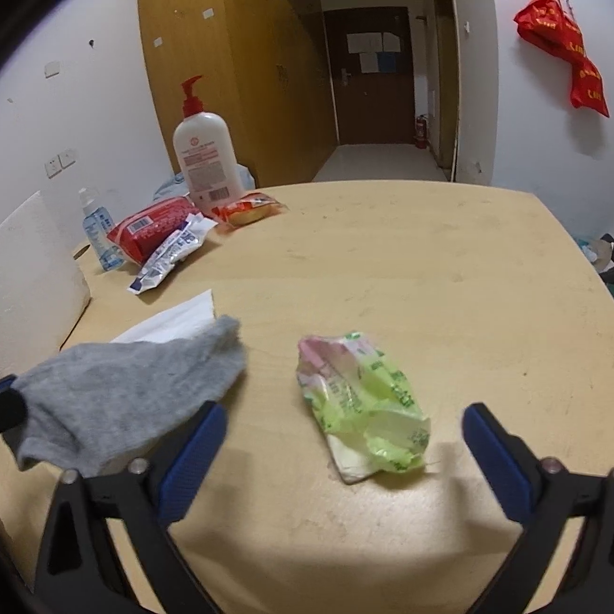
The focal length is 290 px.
the crumpled green packet how wide
4.8 cm
Next: the red pouch or the crumpled green packet, which is closer to the camera?
The crumpled green packet
Camera-to-pump bottle range?
28.6 cm
